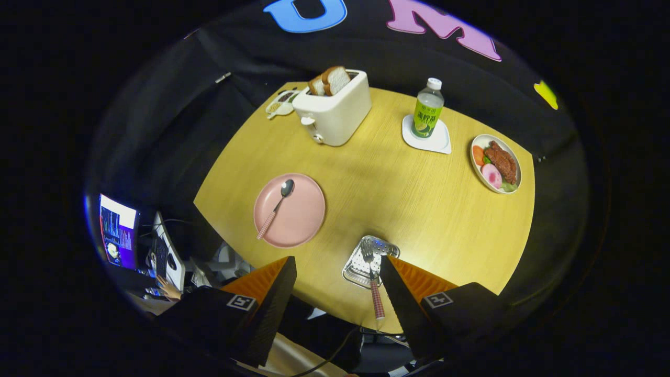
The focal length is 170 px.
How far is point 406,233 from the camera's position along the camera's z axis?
1.120 ft

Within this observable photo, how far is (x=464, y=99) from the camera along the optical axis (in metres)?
0.363

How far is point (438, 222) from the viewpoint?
0.331 meters

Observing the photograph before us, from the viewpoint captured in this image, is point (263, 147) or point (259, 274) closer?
point (259, 274)

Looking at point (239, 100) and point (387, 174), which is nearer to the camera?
point (387, 174)

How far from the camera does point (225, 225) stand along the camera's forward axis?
1.488 ft

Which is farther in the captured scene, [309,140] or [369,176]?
[309,140]

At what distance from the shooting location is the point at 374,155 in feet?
1.390

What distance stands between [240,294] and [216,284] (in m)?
0.870

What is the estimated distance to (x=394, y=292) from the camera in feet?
0.339

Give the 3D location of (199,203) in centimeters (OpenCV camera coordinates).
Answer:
(-55.5, 3.8, 51.6)

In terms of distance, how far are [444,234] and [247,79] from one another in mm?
1210

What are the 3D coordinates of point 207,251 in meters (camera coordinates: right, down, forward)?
(-1.063, 0.517, 1.003)

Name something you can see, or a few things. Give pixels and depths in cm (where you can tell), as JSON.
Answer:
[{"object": "pink plate", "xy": [303, 224], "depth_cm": 39.4}, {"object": "wire cutlery holder", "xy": [361, 262]}, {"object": "fork", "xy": [372, 280]}]

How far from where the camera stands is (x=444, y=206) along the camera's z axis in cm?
33.9

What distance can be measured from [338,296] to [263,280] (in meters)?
0.297

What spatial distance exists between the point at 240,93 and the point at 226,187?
2.529 ft

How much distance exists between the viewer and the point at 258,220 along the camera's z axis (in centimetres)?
41.8
